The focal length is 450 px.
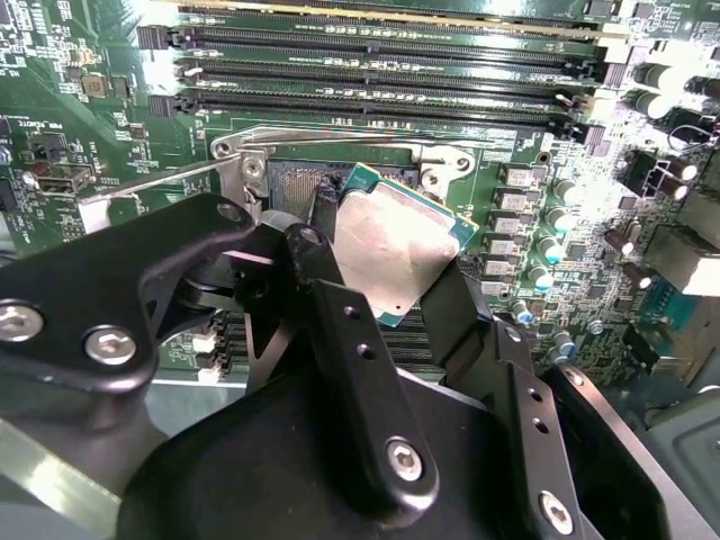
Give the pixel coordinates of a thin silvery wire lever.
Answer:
(159, 181)

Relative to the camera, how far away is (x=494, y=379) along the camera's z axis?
0.329 ft

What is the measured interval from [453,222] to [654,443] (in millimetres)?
138

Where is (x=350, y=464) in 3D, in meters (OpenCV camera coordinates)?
(-0.001, 0.028, 0.064)

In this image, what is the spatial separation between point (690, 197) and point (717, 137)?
35 mm

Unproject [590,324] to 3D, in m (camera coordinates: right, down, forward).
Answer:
(0.114, 0.028, 0.219)

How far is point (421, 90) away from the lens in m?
0.160

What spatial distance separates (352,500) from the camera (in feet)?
0.201

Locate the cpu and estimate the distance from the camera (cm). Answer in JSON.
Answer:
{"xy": [394, 253], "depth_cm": 14.6}

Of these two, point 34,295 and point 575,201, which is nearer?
point 34,295

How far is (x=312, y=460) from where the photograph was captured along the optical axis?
65 millimetres

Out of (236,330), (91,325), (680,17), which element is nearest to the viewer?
(91,325)

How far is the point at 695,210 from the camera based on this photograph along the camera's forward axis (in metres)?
0.178

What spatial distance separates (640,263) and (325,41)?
0.167m

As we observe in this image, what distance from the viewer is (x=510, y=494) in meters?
0.070

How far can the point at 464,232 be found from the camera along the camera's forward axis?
0.483 ft

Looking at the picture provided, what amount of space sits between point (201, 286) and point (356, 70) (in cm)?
9.6

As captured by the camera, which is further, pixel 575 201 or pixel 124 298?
pixel 575 201

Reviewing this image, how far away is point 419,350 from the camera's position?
0.225 m
